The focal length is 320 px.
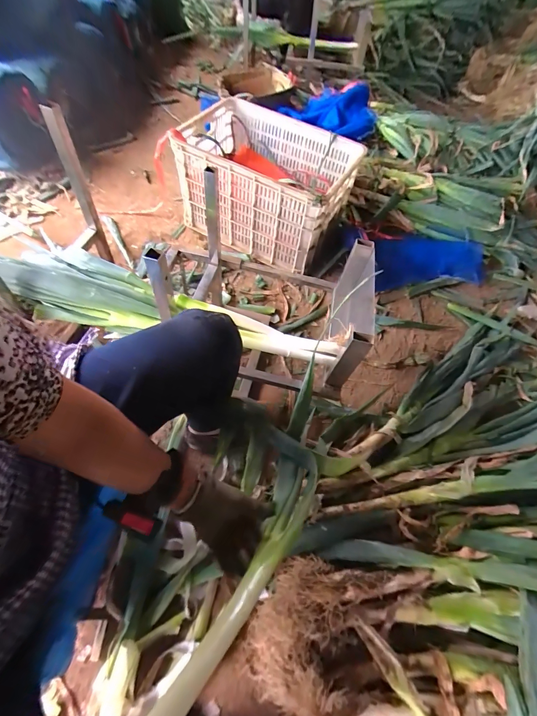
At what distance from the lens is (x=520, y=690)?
520mm

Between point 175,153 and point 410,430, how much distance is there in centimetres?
104.5

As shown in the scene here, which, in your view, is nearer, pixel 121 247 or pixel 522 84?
pixel 121 247

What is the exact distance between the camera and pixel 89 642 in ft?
1.85

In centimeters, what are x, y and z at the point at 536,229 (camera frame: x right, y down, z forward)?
(99.2, -47.7, 119.5)

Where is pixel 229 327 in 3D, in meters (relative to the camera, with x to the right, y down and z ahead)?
(-0.055, -0.044, 0.460)

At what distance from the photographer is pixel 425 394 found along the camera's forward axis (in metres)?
0.87

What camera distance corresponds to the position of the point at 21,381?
242 millimetres

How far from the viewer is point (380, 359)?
0.95 m

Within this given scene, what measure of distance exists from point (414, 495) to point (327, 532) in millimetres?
206

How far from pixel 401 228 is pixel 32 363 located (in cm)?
131.9

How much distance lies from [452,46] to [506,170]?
1.14m

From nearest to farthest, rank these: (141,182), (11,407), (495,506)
(11,407), (495,506), (141,182)

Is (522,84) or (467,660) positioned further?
(522,84)

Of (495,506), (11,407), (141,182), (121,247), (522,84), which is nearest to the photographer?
(11,407)

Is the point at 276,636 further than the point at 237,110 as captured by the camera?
No

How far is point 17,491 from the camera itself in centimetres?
32.7

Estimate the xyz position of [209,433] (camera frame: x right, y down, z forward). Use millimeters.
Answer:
(-135, 173, 738)

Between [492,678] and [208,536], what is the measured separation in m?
0.52

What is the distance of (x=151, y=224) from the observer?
119.5 cm

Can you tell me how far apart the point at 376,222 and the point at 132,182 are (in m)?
1.00

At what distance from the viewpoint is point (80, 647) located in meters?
0.56

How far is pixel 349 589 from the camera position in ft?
1.81
